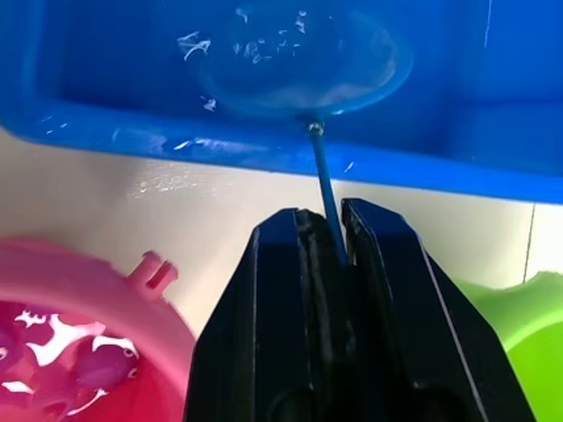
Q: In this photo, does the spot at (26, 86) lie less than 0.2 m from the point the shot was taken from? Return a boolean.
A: true
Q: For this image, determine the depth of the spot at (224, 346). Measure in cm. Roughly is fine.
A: approximately 6 cm
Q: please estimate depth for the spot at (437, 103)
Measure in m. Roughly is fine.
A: approximately 0.24 m
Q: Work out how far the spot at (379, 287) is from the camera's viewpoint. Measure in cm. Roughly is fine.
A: approximately 7 cm
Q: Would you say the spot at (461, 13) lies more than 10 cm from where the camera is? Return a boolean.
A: true
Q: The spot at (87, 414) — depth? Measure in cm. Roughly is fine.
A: approximately 18 cm
